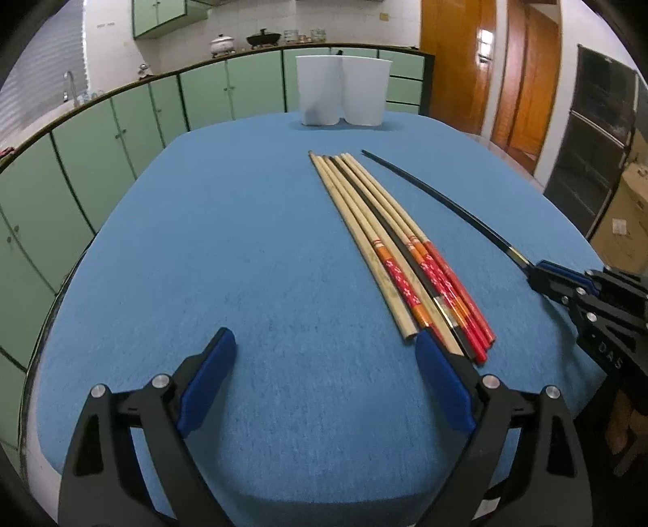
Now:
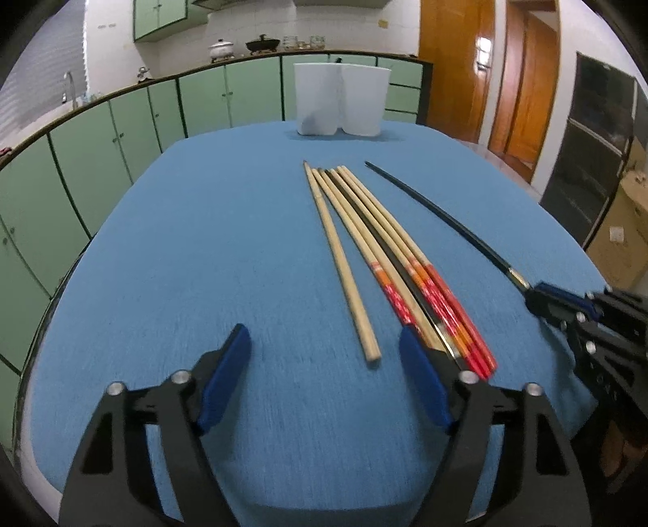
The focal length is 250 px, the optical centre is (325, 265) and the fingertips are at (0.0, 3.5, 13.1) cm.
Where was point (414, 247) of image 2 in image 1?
[413, 226]
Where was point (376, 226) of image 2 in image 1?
[378, 207]
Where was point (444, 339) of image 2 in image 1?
[443, 310]
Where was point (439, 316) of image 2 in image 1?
[437, 289]
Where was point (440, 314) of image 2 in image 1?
[439, 288]
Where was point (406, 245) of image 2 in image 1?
[405, 223]
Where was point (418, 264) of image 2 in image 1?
[418, 241]
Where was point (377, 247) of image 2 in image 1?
[379, 226]
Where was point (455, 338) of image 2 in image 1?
[453, 310]
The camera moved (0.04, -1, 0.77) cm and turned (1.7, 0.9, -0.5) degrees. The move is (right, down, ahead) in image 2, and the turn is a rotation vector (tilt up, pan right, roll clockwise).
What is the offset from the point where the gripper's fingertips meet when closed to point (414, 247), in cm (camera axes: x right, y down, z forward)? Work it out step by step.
Same point in image 1: (413, 226)
Lens distortion: too large to triangulate
Depth by eye ≈ 15.9 cm
Right of the camera ≈ 5.9 cm
Down from the camera ≈ -1.2 cm
From the fingertips = (right, down, depth) − fingertips = (5.9, -1.2, 15.9) − (0.0, 3.5, 13.1) = (5.9, -4.7, 2.8) cm
Would closing now pinch that exact spot? no
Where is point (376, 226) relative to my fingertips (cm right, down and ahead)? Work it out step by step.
Same point in image 1: (378, 207)
Lens distortion: too large to triangulate
Depth by eye ≈ 17.7 cm
Right of the camera ≈ 3.7 cm
Down from the camera ≈ -2.9 cm
From the fingertips = (right, down, depth) − fingertips = (3.7, -2.9, 17.7) − (0.0, 3.5, 13.1) = (3.7, -6.4, 4.6) cm
Would closing now pinch that exact spot? no
